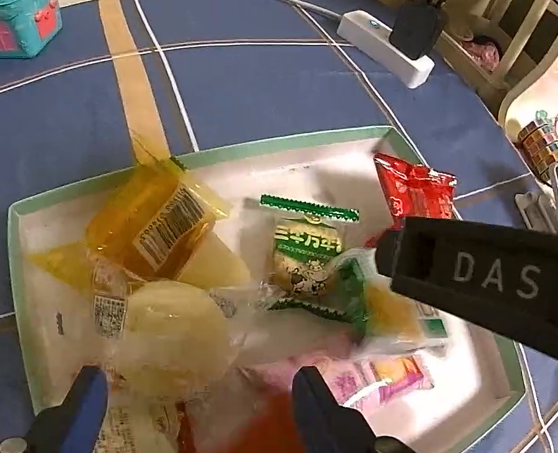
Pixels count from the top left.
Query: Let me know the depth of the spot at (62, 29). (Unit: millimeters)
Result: 330 millimeters
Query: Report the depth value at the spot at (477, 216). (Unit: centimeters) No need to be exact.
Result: 32 centimeters
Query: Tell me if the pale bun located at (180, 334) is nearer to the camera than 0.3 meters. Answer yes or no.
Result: yes
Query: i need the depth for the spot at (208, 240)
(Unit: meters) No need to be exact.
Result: 0.20 meters
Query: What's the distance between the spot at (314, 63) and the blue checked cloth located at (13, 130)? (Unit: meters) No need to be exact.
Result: 0.29 meters
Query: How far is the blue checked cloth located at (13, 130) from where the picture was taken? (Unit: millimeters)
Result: 245 millimeters
